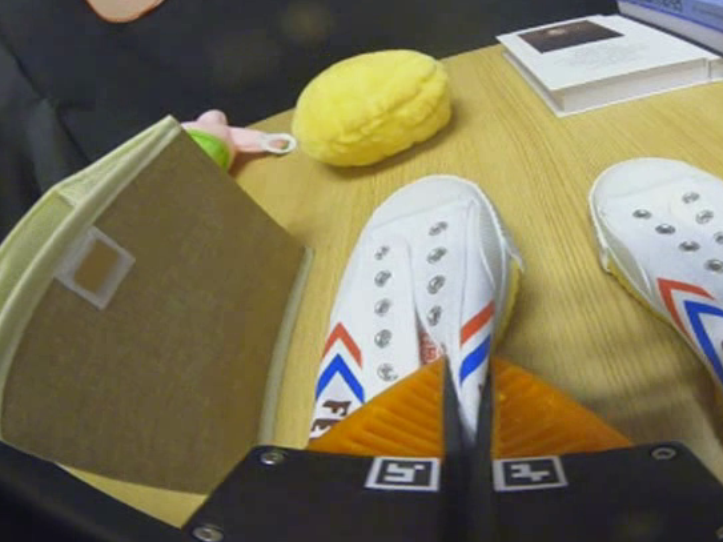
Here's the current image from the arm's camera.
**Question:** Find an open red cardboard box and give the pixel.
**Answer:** I can't see the open red cardboard box here.

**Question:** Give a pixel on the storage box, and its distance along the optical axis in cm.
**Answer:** x=137, y=321, 18.6 cm

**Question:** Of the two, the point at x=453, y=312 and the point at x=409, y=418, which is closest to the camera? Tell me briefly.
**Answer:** The point at x=409, y=418 is closer.

